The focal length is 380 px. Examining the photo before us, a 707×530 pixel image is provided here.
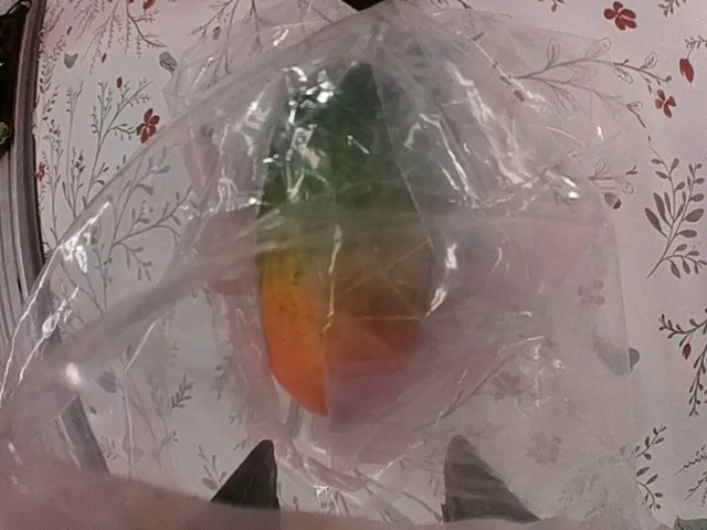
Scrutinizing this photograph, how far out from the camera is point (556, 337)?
13.2 cm

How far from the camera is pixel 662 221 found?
0.118 metres

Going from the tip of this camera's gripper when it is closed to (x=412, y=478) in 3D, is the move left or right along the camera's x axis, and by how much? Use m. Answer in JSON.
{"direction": "right", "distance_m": 0.024}

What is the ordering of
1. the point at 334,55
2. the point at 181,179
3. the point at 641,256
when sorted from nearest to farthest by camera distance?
the point at 641,256
the point at 334,55
the point at 181,179

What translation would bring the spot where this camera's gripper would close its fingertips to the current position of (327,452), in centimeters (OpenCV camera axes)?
(-1.3, 3.0, 5.9)

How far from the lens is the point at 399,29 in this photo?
0.144 m

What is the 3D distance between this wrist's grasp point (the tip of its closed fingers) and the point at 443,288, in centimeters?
7.2

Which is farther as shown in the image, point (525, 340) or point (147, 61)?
point (147, 61)

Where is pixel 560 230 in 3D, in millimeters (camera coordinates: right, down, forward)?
(79, -13, 131)

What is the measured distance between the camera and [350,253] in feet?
0.460

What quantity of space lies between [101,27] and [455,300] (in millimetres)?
301

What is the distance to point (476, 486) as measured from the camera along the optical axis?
67mm

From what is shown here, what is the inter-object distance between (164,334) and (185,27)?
0.570 feet

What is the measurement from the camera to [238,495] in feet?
0.214

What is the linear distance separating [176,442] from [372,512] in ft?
0.378

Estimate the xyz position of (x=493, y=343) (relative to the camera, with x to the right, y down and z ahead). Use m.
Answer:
(0.054, 0.031, 0.138)

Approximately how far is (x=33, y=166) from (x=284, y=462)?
0.943 ft

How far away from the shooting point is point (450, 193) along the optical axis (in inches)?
5.53

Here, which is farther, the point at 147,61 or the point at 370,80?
the point at 147,61

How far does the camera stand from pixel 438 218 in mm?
142

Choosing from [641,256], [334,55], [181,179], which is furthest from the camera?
[181,179]

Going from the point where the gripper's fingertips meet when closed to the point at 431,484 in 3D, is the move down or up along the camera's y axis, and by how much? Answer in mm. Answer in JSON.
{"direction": "down", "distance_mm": 45}

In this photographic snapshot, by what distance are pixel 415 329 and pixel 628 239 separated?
94mm

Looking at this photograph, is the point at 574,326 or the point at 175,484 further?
the point at 175,484

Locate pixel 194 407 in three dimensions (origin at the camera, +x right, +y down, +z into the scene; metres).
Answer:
(-0.084, 0.076, 0.176)

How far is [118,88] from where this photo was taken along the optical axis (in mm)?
188

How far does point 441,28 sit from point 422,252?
3.89 inches
